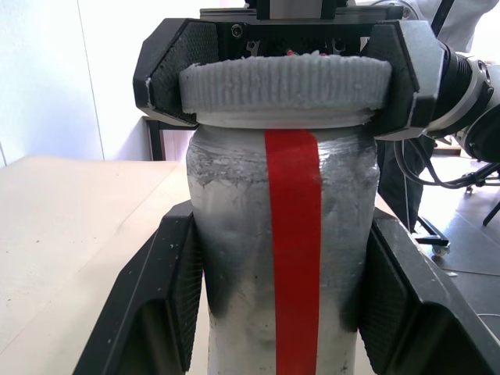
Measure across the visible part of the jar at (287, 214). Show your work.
True size: about 4.1 cm
Opposite edges: (194, 214), (372, 214)
Size in pixels = 372 - 194 = 178 px
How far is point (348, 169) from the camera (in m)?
0.062
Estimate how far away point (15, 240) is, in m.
0.398
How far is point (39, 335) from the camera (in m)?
0.259
